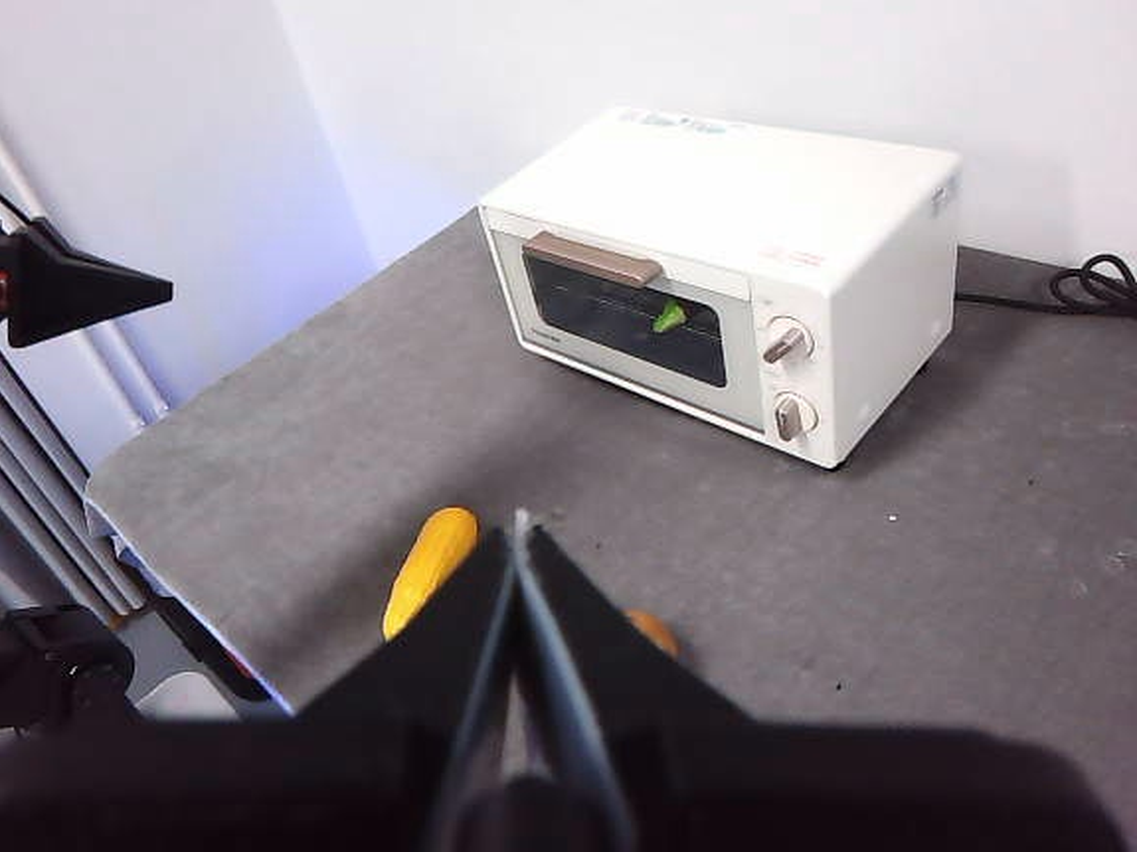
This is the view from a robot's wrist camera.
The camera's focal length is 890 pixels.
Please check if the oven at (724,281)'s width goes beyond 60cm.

No

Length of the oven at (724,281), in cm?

41.5cm

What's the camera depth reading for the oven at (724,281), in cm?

66.8cm

